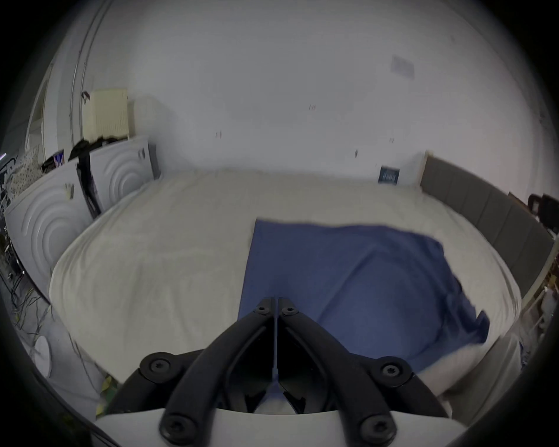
Could you estimate how far the spot at pixel (186, 152) is from the camera? In inches, please. Format: JSON

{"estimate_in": 43.8}

Which sits closer to the camera, the spot at pixel (211, 143) or the spot at pixel (324, 266), in this frame? Format: JSON

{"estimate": "spot at pixel (324, 266)"}

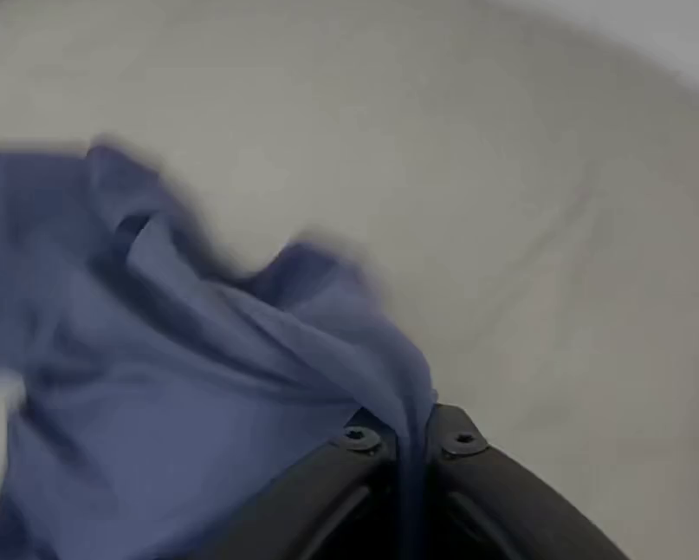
Could you estimate how far the spot at pixel (269, 69) is from the camera? In inches, please. Format: JSON

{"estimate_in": 18.8}

Which sits closer to the camera, the spot at pixel (400, 276) or the spot at pixel (579, 83), in this frame? Format: JSON

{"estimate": "spot at pixel (400, 276)"}

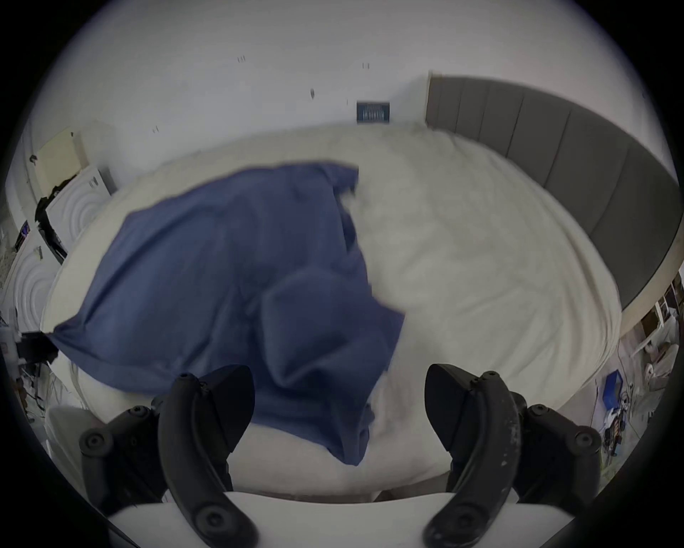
Could you estimate how far the spot at pixel (427, 231) is from the camera? In inches, please. Format: JSON

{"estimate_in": 10.0}

Which sits closer to the camera, the spot at pixel (227, 239) or the spot at pixel (284, 117), in this frame? Format: JSON

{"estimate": "spot at pixel (227, 239)"}

